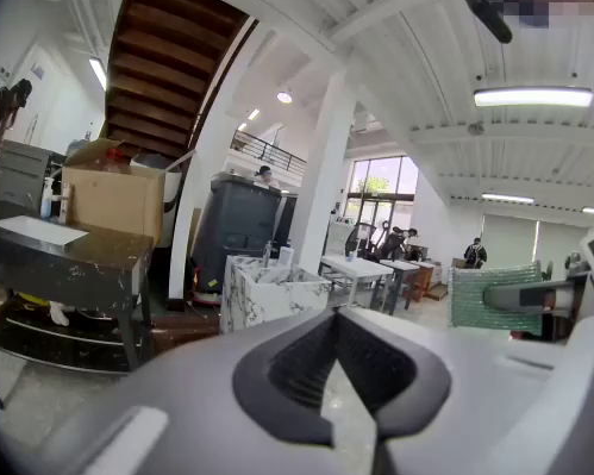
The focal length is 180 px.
[request] The scrubber near <468, 298> is how far from the camera in cm? Answer in a sentence.
[reply] I'd estimate 16 centimetres.
[request] How much is the distance from the scrubber near <468, 298> to the point at <348, 283> in cm? Tell me briefly.
[reply] 229 centimetres
[request] Does the point at <441, 267> lie beyond 320 centimetres of the camera?
[reply] Yes.
[request] Along the optical axis, what's the offset from the point at <392, 217> to the point at <354, 181> in cm? Tell me briefly.
[reply] Estimated 95 centimetres.
[request] Between the point at <348, 283> and the point at <357, 199>, what's closest to the camera? Tell me briefly.
[reply] The point at <348, 283>, I think.
[request] From the point at <374, 257>, how far is the point at <441, 267> in cm? Tell me briefly.
[reply] roughly 283 centimetres
[request] Calculate the distance from the point at <252, 107> to the point at <392, 217>. [cm] Tell me briefly.
[reply] Around 574 centimetres, point to point.
[request] distance between the point at <354, 181> and the point at <357, 199> in cm? Tell me briefly.
[reply] approx 76 centimetres
